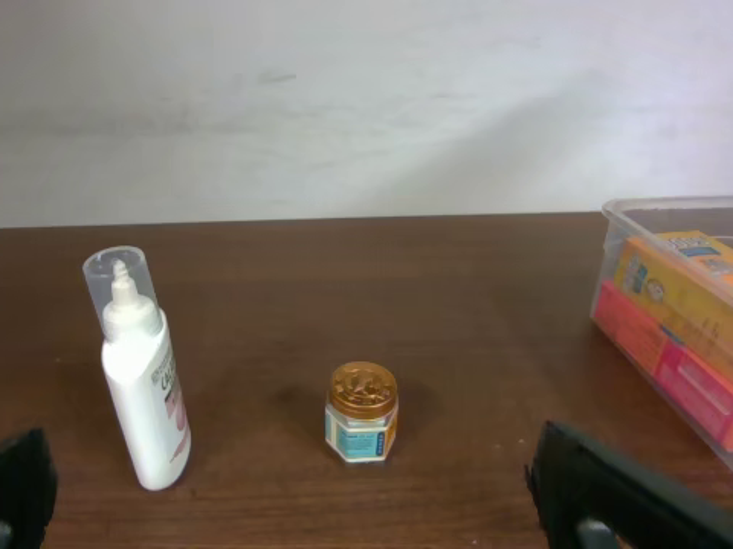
Do we move right or left to line up with the container at <687, 305>?
Looks like right.

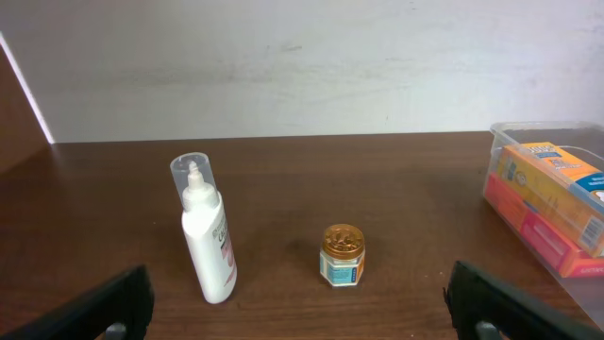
Do we move right or left to line up with the container at <544, 183>?
Looks like right.

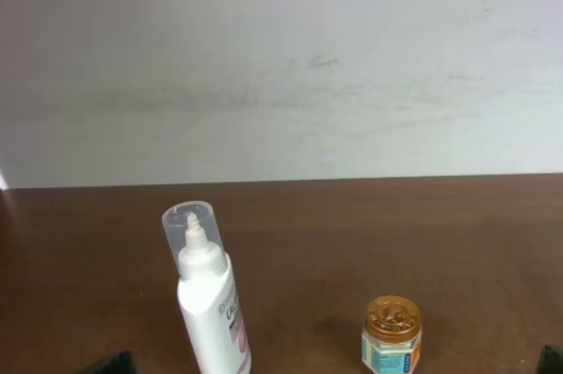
Do we move right or left to line up with the bottle at <206, 286>?
Looks like left.

